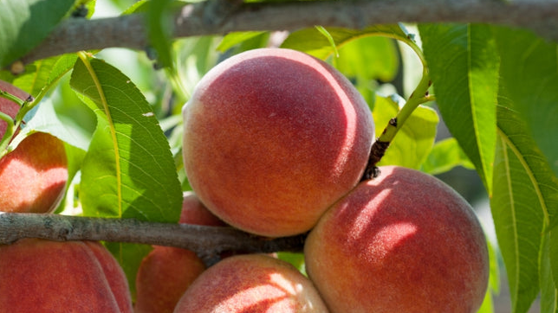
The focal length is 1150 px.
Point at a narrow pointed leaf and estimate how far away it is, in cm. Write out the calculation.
Pixel: (465, 86)
Opposite edges: (450, 24), (489, 192)
Apparent size = sqrt((489 - 450)^2 + (192 - 24)^2) = 172 px
Physical size: about 6.1 cm
Distance from the camera = focal length * physical size / apparent size = 1150 * 6.1 / 172 = 40.8 cm
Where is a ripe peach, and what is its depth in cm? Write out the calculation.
Pixel: (275, 140)
Opposite edges: (190, 183), (360, 95)
Apparent size = sqrt((360 - 190)^2 + (183 - 95)^2) = 191 px
Physical size: about 7.5 cm
Distance from the camera = focal length * physical size / apparent size = 1150 * 7.5 / 191 = 45.2 cm
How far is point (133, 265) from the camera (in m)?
0.502
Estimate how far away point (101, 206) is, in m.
0.492
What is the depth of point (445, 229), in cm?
44.4
